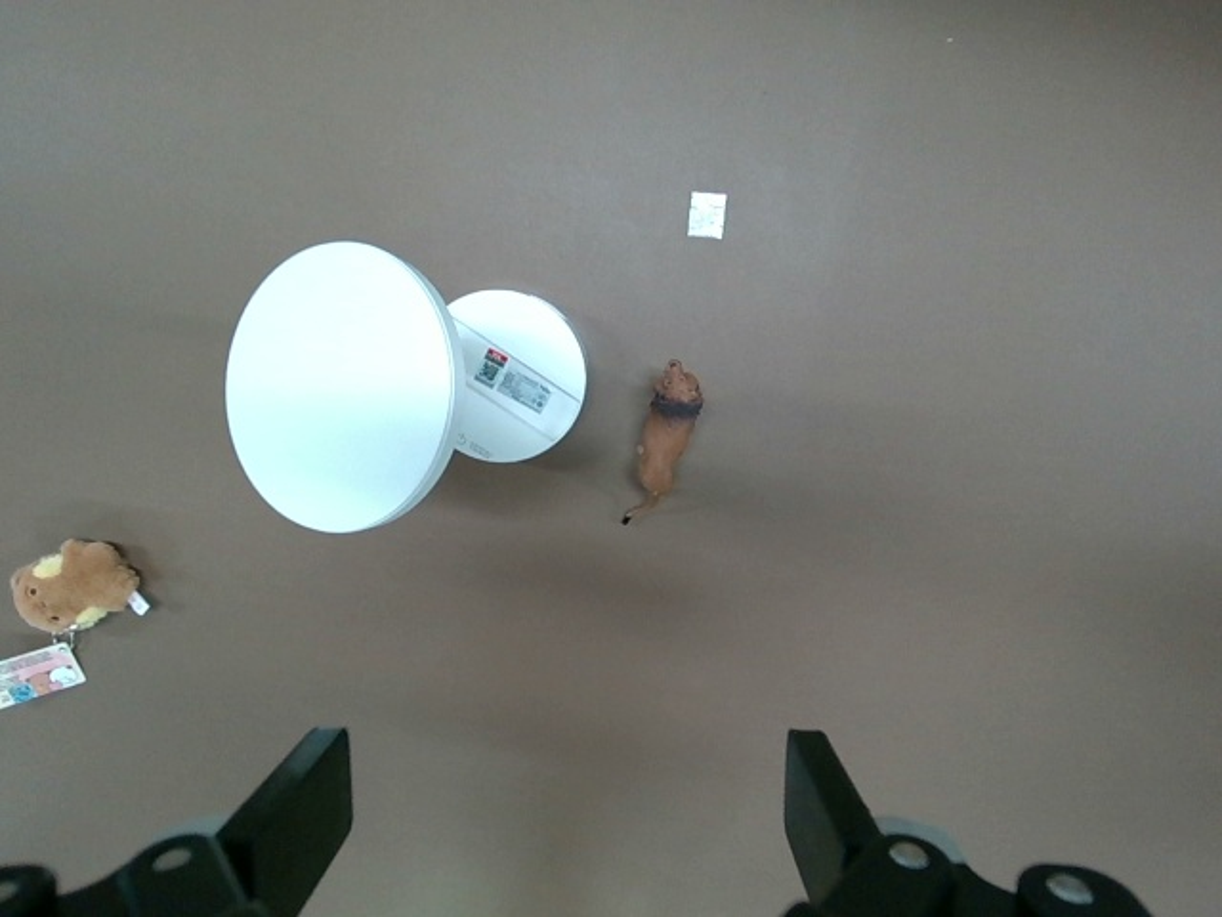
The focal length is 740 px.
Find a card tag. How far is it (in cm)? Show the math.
Location: (41, 673)
Edge pixels: (29, 651), (43, 695)
Apparent span = √((43 - 29)² + (695 - 651)²) = 46 px
True span ≈ 3.8 cm
Distance = focal length · true span / apparent span = 740 · 3.8 / 46 = 61.1 cm
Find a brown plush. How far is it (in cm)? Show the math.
Location: (73, 587)
Edge pixels: (54, 554), (96, 623)
Apparent span = √((96 - 54)² + (623 - 554)²) = 81 px
True span ≈ 5.9 cm
Distance = focal length · true span / apparent span = 740 · 5.9 / 81 = 53.9 cm
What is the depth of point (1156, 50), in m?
0.49
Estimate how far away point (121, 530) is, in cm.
56.7
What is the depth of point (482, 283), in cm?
52.4
